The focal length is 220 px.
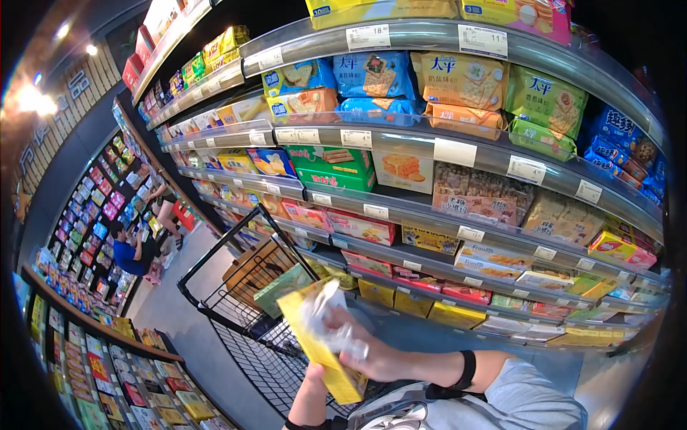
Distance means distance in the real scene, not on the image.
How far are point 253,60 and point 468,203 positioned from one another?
1.822 feet

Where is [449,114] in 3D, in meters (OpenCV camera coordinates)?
(0.169, -0.167, 0.299)

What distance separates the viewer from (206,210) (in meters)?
1.700

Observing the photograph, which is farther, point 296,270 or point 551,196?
point 296,270

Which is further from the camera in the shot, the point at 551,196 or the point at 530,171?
the point at 551,196

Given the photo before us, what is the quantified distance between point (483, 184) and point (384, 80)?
279mm

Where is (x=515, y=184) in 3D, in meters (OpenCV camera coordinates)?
(0.356, -0.071, 0.354)

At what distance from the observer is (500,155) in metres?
0.291

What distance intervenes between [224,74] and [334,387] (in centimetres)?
68.5

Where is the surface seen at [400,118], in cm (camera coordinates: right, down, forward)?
(9.5, -17.2, 34.7)

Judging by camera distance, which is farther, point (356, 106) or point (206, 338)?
point (206, 338)

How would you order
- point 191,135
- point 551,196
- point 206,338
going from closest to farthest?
point 551,196 < point 191,135 < point 206,338

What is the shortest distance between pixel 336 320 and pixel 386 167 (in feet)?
1.250

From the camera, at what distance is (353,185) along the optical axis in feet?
1.895

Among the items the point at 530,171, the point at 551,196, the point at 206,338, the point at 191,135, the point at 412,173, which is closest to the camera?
the point at 530,171

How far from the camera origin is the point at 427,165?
477 mm

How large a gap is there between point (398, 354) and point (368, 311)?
4.110 feet

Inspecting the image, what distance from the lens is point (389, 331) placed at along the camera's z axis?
149.0 centimetres

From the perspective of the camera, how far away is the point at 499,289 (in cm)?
65.0

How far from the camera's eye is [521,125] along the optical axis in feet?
0.793

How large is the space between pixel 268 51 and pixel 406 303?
1316 mm

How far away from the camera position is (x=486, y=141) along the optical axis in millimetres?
295

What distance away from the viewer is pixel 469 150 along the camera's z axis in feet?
1.025
